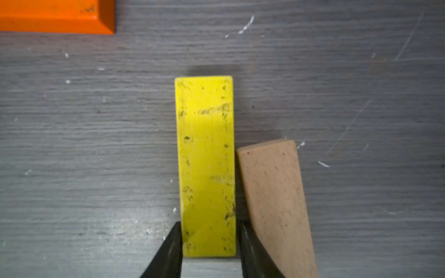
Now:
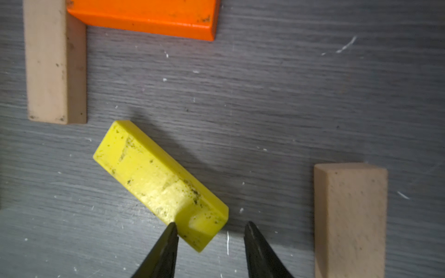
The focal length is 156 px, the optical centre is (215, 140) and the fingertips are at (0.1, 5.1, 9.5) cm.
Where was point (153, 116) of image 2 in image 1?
[61, 124]
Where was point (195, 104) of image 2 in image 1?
[106, 104]
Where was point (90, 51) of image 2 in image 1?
out of view
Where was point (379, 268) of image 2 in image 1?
[307, 241]
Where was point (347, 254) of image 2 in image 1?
[275, 234]
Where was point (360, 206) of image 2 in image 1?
[278, 182]
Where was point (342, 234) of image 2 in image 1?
[266, 214]
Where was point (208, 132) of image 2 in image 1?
[124, 132]
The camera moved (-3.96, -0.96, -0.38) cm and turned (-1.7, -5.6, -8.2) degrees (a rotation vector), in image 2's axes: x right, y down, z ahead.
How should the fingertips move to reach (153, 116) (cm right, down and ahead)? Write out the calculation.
Match in image 1: (61, 124)
Lens distortion: small
With the camera's turn undone = (61, 124) rotated by (1.7, 5.6, 8.2) degrees = (92, 102)
Parallax in x = 92 - 153 = -61 px
Pixels from centre = 92 - 215 = -123 px
Depth = (focal length * move right - pixels from centre * move ahead) / parallax = (156 * (-3.96) - (-123) * (-0.38)) / (-61) = (-617.76 - 46.74) / (-61) = -664.5 / (-61) = 10.9 cm
Right of the camera = (x - centre x) * depth / focal length = (153 - 215) * 10.9 / 156 = -4.3 cm
Down from the camera = (y - centre y) * depth / focal length = (116 - 140) * 10.9 / 156 = -1.7 cm
From the fingertips = (right, down, depth) - fingertips = (-4.3, -1.7, 10.9) - (0.1, 5.1, 9.5) = (-4.4, -6.8, 1.4) cm
Is that point where the fingertips would close? no
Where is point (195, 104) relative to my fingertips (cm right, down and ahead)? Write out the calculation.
Match in image 1: (106, 104)
Lens distortion: small
With the camera's turn undone = (106, 104) rotated by (1.7, 5.6, 8.2) degrees = (133, 88)
Parallax in x = 133 - 195 = -62 px
Pixels from centre = 133 - 215 = -82 px
Depth = (focal length * move right - pixels from centre * move ahead) / parallax = (156 * (-3.96) - (-82) * (-0.38)) / (-62) = (-617.76 - 31.16) / (-62) = -648.92 / (-62) = 10.5 cm
Right of the camera = (x - centre x) * depth / focal length = (195 - 215) * 10.5 / 156 = -1.3 cm
Down from the camera = (y - centre y) * depth / focal length = (104 - 140) * 10.5 / 156 = -2.4 cm
From the fingertips = (right, down, depth) - fingertips = (-1.3, -2.4, 10.5) - (0.1, 5.1, 9.5) = (-1.4, -7.5, 1.0) cm
Is that point where the fingertips would close? no
